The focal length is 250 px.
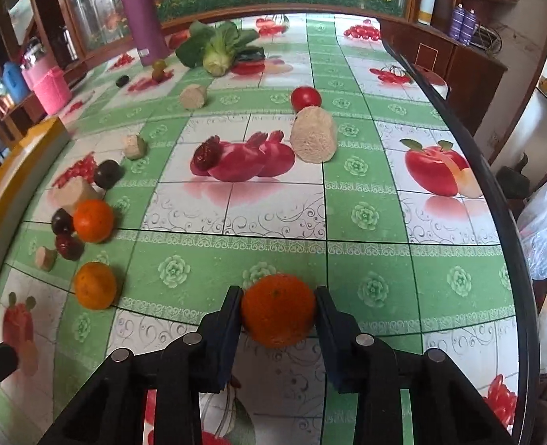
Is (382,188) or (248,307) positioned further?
(382,188)

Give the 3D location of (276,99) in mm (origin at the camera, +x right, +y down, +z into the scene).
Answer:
(4, -136, 246)

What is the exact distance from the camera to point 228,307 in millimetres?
97

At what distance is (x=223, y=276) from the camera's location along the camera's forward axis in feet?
0.468

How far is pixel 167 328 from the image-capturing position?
12.5 cm

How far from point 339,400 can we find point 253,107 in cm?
26.0

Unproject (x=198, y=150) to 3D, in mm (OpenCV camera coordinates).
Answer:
(-61, -59, 188)

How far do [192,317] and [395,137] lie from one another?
0.228 m

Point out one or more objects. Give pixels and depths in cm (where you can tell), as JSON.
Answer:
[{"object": "fruit-print tablecloth", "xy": [357, 258], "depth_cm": 14.4}, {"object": "red tomato", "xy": [305, 99], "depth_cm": 20.9}, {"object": "purple flask", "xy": [144, 19]}, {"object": "large chunk", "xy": [314, 135], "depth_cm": 17.0}]

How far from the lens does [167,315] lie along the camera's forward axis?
0.129 meters

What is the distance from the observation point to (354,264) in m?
0.142

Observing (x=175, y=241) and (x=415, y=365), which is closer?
(x=415, y=365)

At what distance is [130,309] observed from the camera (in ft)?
0.431

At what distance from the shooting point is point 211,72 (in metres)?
0.283

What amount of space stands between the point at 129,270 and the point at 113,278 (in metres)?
0.016

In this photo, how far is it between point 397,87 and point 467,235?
0.225 metres

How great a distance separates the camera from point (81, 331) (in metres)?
0.120

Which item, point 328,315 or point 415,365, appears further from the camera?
point 328,315
